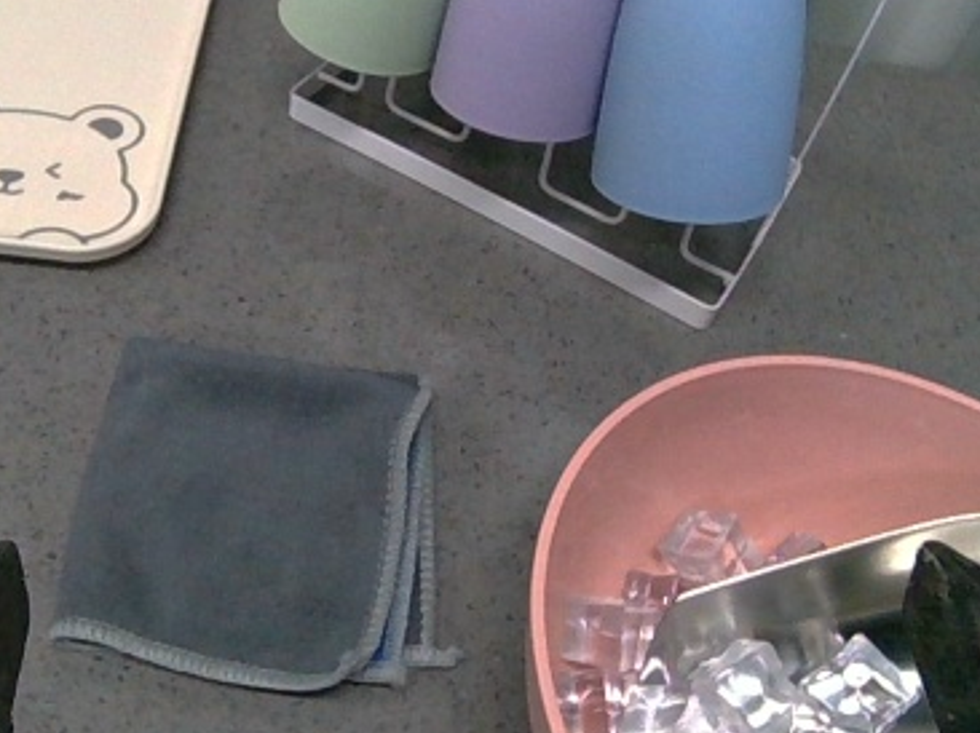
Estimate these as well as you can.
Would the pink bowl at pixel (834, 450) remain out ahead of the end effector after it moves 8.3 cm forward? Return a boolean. True
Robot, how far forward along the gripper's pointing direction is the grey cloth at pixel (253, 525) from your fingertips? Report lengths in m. 0.209 m.
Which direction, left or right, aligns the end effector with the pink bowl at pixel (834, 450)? Right.
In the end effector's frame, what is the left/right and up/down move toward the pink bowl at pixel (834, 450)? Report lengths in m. 0.146 m right, 0.136 m down.
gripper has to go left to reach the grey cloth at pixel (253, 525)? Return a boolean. True
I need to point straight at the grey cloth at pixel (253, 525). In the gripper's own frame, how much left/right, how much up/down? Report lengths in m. 0.045 m left, 0.172 m down.
